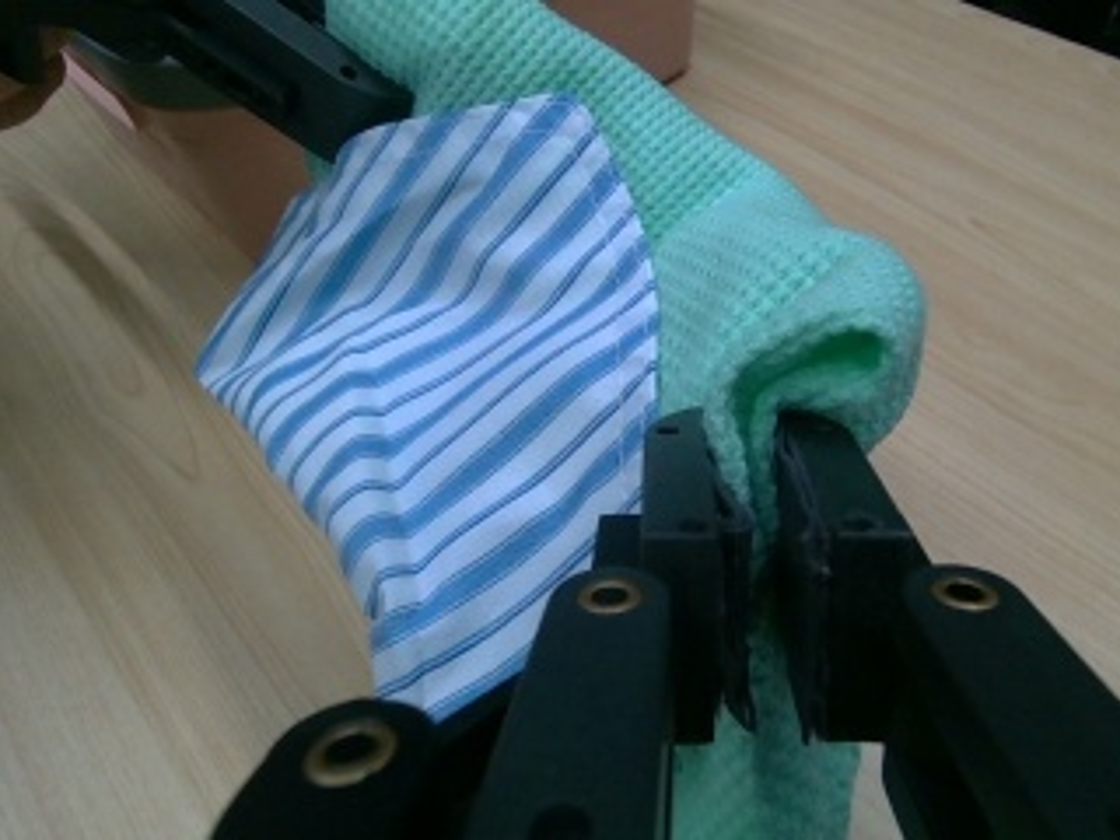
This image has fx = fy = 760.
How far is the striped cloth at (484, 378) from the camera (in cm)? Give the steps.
True span ~ 6.9 cm
Edges: (292, 489), (653, 282)
Span in pixels = sqrt((653 - 292)**2 + (489 - 282)**2) = 416 px
Distance from the camera = focal length * true span / span in pixels = 760 * 6.9 / 416 = 12.6 cm
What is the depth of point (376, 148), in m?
0.137
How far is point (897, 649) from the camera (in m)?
0.070
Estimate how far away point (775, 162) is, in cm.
35.3
